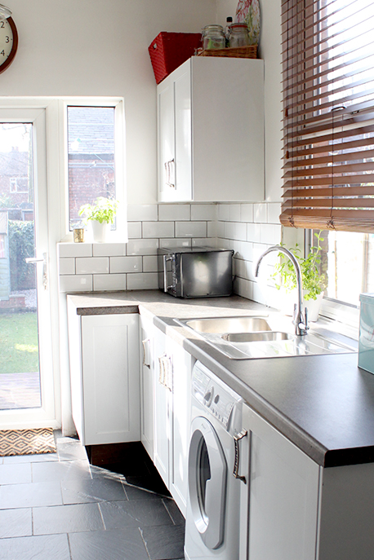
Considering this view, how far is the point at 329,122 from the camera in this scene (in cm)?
254

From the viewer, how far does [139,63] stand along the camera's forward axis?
12.5ft

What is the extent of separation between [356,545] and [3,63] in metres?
3.16

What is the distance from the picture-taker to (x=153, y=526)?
2.77 metres

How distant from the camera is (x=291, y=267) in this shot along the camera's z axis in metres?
2.85

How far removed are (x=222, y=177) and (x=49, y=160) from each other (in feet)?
3.88

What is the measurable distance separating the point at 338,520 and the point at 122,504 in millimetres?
1804

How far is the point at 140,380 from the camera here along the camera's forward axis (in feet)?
11.1

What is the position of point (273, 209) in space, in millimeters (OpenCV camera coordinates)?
(416, -336, 3142)

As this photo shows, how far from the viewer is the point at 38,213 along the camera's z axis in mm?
3876

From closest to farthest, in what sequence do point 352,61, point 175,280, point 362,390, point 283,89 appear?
point 362,390 < point 352,61 < point 283,89 < point 175,280

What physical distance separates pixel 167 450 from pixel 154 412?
0.27 m

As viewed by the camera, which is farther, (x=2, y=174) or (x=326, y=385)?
(x=2, y=174)

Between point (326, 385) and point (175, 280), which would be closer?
point (326, 385)

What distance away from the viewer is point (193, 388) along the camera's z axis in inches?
88.3

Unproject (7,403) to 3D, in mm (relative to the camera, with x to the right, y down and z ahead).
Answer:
(-1104, 765, 3968)

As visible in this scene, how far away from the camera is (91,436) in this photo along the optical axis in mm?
3382

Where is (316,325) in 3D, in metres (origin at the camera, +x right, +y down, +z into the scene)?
(0.54, 0.19, 2.74)

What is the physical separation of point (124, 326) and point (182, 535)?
3.55ft

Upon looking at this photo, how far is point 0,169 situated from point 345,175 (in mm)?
2201

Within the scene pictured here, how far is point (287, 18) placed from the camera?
9.51 ft

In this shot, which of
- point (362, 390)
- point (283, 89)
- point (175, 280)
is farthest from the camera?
point (175, 280)

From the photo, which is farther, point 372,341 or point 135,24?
point 135,24
